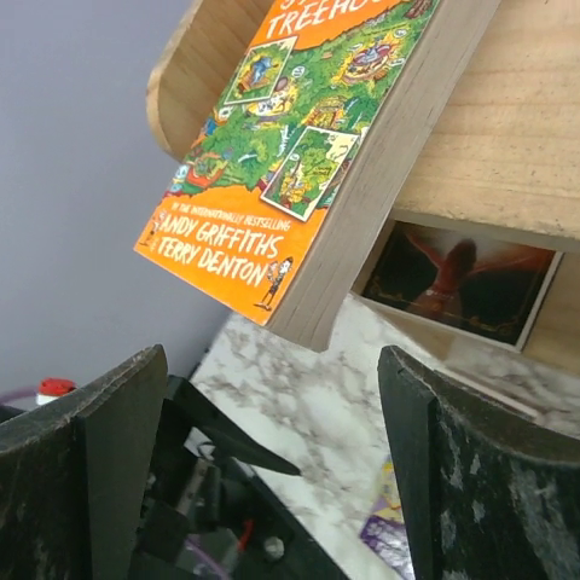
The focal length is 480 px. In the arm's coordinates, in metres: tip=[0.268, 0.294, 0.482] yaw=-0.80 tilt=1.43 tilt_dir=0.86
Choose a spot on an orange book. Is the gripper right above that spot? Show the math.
Orange book: pixel (232, 228)
Spot straight below the gripper: (332, 387)
Error right in the image ≈ -0.031 m
Error up in the image ≈ 0.074 m
Image right, in the arm's axes = (cos(yaw), sin(yaw)) = (cos(-0.80), sin(-0.80)) = (0.697, -0.717)
Image up, in the arm's axes = (-sin(yaw), cos(yaw)) = (0.717, 0.697)
Move = error right * image right + error up * image up = -0.031 * (0.697, -0.717) + 0.074 * (0.717, 0.697) = (0.031, 0.074) m
Target = tip + move = (0.268, 0.294) + (0.031, 0.074) = (0.299, 0.368) m
Distance to move = sqrt(0.031^2 + 0.074^2) = 0.080 m
Lined up (within 0.02 m)? 0.080 >= 0.02, so no
